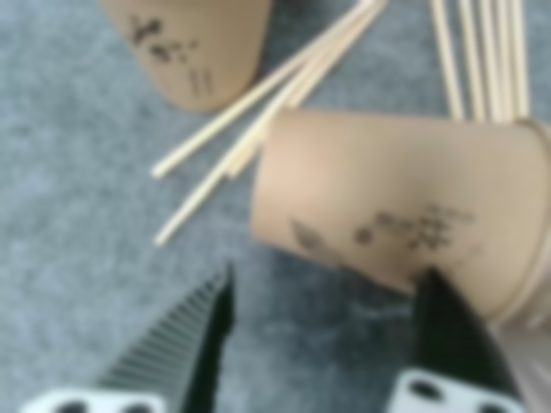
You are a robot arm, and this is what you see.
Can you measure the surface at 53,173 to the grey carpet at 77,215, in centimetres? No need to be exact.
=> 2 centimeters
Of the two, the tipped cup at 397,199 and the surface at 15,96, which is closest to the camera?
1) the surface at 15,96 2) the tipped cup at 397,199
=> 2
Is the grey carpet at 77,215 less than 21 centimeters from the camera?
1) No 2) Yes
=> 2
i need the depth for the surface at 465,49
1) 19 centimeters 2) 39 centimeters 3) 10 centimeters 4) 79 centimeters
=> 1
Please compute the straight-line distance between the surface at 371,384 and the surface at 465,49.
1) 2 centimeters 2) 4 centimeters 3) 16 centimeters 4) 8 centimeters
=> 3
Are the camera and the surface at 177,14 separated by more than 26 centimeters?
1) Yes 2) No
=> 2
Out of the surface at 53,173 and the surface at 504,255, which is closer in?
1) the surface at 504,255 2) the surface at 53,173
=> 1
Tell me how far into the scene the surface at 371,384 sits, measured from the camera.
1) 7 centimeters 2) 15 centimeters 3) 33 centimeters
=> 2
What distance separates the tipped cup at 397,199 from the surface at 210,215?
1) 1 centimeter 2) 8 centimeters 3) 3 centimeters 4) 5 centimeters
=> 2
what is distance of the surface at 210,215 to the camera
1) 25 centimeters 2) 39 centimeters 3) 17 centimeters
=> 3
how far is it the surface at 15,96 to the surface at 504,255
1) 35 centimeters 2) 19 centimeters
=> 2
